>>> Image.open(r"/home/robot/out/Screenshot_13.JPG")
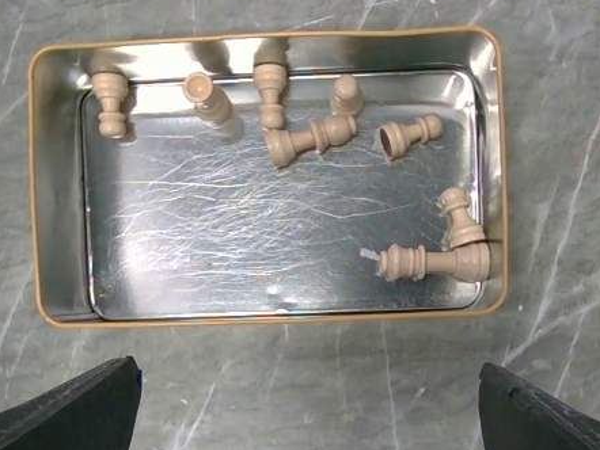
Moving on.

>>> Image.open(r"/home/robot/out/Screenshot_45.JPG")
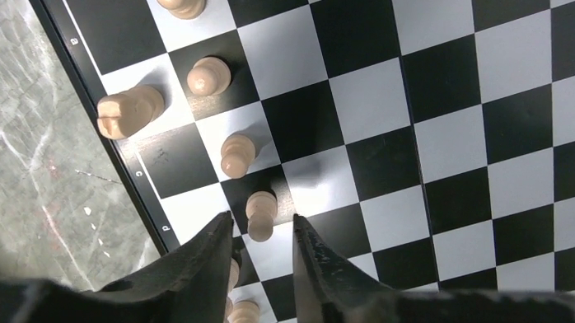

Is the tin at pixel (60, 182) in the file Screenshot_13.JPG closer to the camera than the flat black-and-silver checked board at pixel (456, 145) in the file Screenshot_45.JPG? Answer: no
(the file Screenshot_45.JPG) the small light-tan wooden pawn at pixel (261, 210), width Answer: approx. 0.015 meters
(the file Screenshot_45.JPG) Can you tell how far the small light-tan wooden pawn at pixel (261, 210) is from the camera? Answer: approx. 0.165 meters
